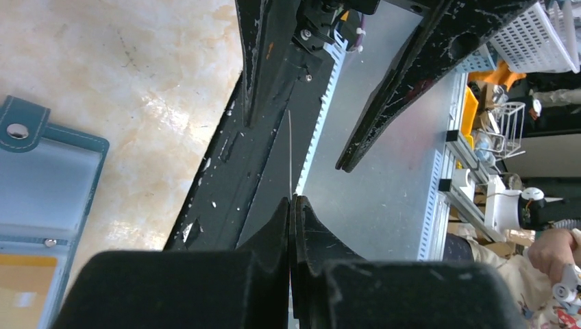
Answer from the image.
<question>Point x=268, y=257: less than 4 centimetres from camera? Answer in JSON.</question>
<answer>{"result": false}</answer>
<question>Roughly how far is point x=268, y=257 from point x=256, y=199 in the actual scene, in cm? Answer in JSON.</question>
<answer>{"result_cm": 24.4}</answer>
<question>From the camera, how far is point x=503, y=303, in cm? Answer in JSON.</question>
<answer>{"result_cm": 3.1}</answer>
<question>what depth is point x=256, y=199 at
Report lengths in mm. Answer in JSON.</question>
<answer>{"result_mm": 318}</answer>
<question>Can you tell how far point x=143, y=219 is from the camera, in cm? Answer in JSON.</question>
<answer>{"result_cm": 24.6}</answer>
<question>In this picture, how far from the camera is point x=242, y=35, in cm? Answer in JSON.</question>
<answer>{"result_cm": 12.1}</answer>
